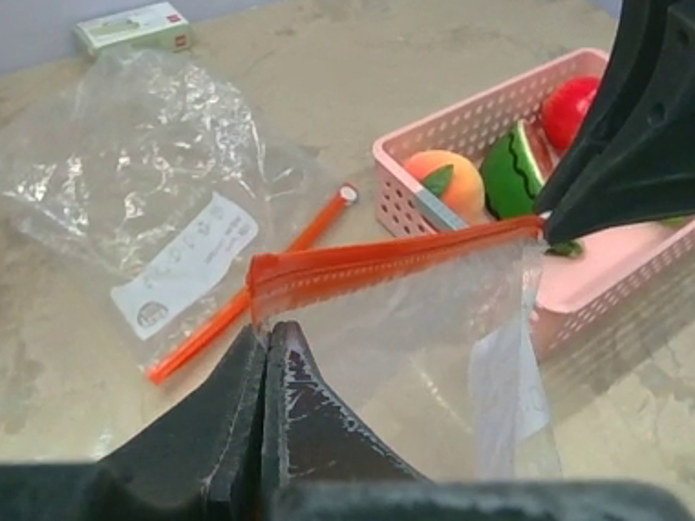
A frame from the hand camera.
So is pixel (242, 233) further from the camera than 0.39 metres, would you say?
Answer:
yes
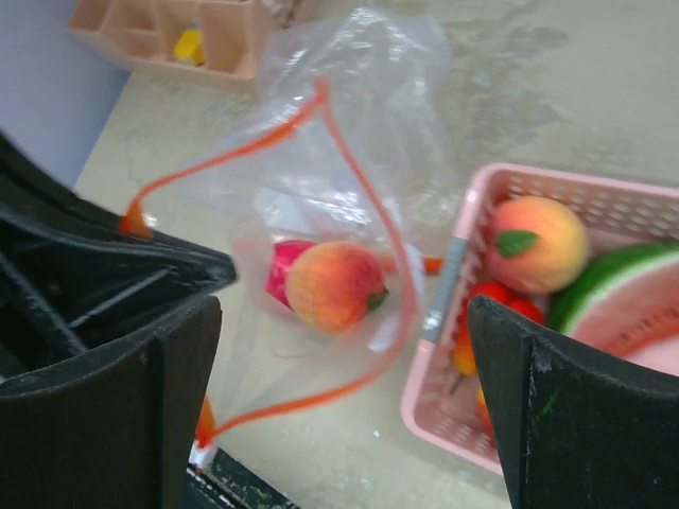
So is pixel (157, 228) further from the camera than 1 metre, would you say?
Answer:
no
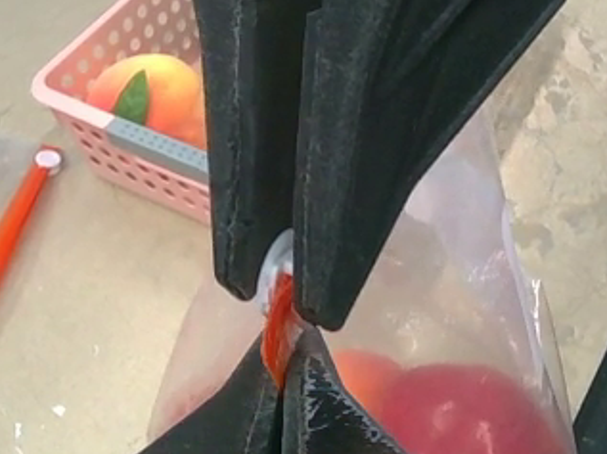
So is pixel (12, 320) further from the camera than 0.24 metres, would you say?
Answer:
yes
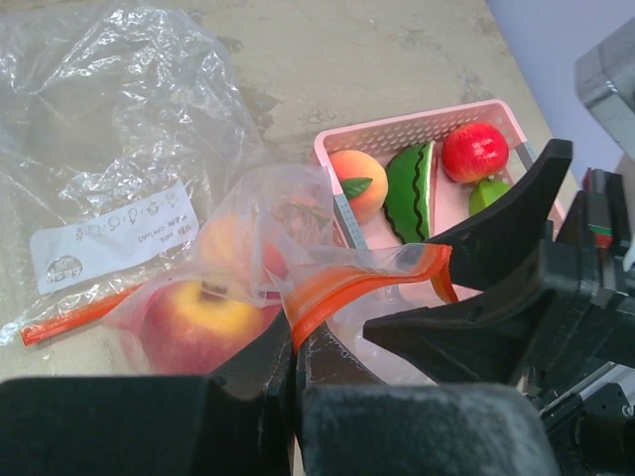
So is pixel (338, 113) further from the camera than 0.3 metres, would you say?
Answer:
yes
